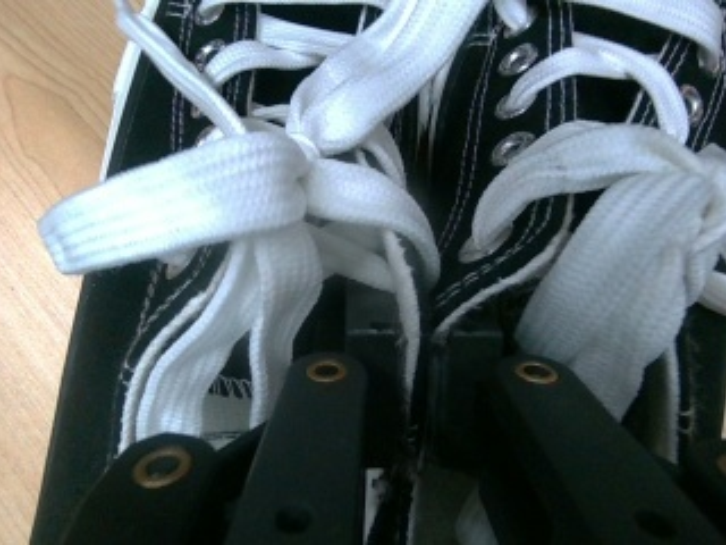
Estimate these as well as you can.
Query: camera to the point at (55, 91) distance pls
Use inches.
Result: 6.9
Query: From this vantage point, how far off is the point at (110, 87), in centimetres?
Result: 17.6
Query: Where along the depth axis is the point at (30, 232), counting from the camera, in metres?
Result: 0.162
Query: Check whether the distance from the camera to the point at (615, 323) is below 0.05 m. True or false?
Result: false
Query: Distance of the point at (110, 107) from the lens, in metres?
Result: 0.174
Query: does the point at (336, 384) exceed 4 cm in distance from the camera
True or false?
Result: true
